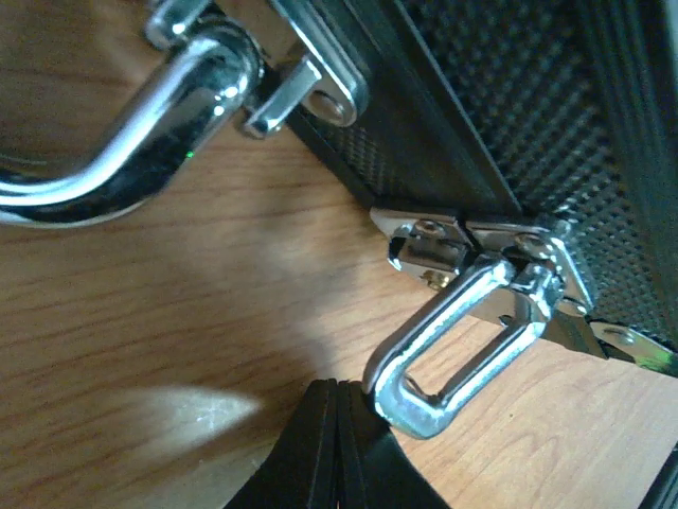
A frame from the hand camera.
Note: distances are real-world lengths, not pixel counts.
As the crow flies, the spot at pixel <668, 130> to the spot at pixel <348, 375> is 3 inches.
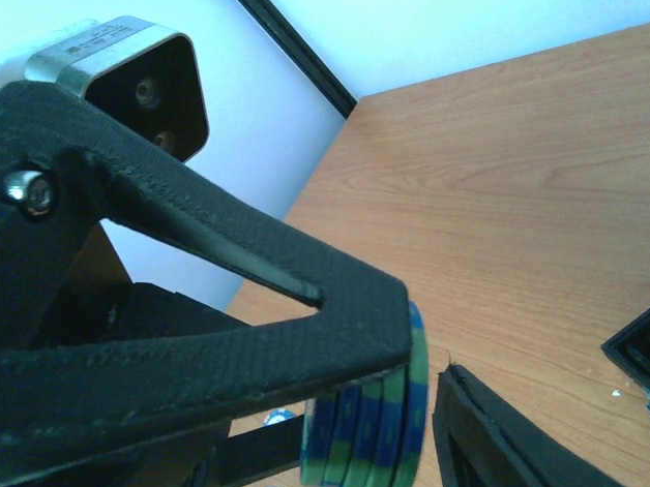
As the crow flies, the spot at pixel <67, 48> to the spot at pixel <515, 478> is 6 inches.
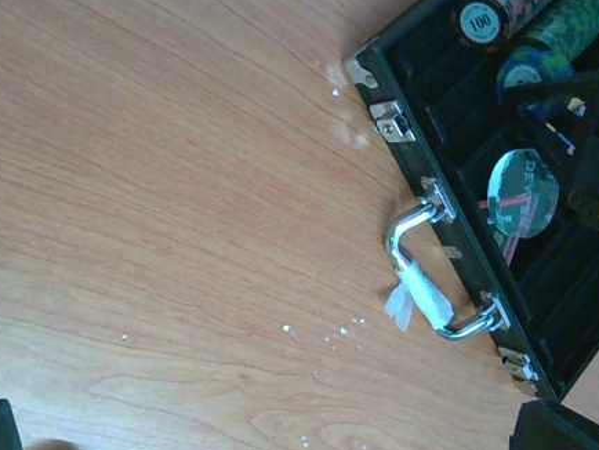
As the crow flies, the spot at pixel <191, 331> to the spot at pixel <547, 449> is 9 inches.
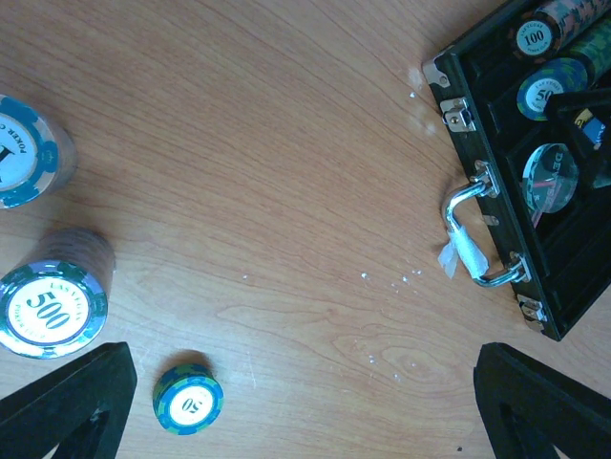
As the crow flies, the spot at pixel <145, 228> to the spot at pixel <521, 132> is 12 inches.
